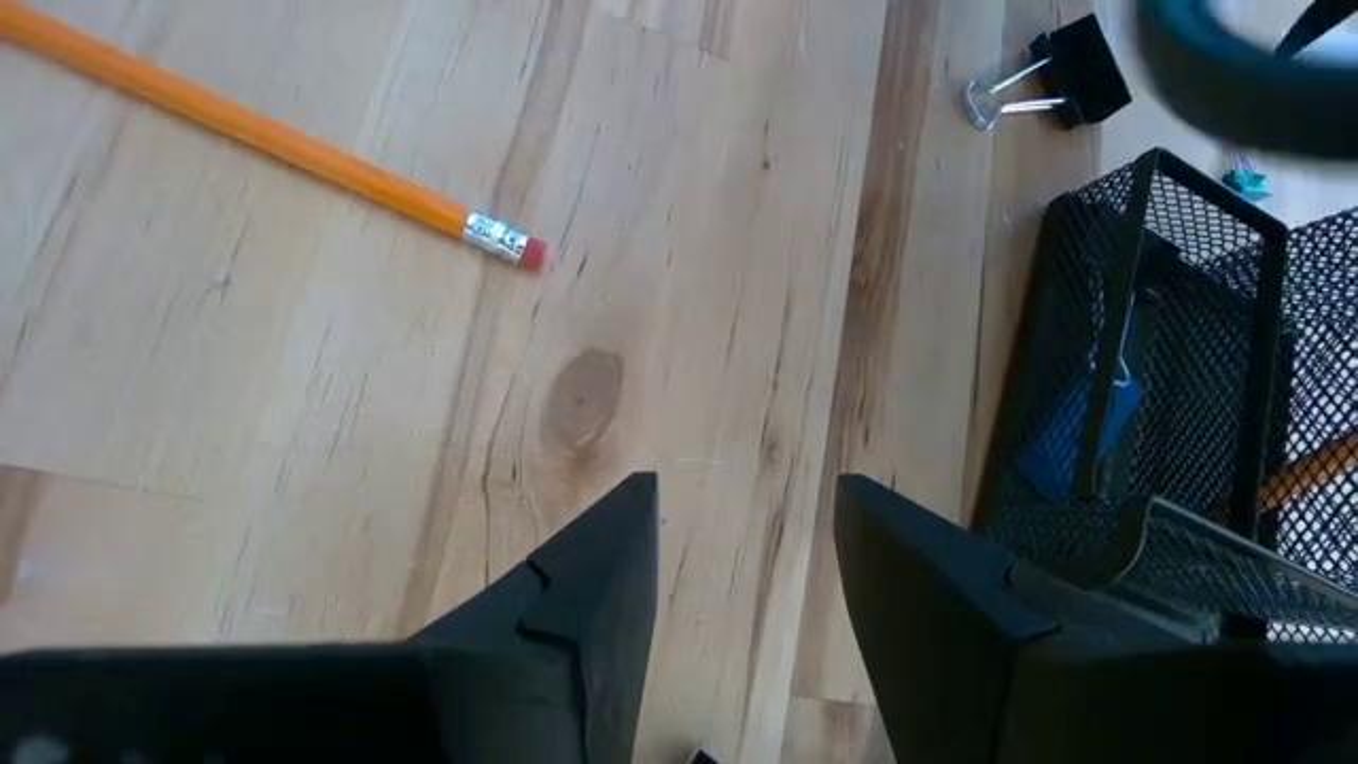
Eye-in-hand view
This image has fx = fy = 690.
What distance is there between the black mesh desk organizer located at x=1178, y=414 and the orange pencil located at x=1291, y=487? Roughly 5.0 centimeters.
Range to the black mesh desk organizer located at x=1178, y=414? It's roughly 21.5 centimeters from the lens.
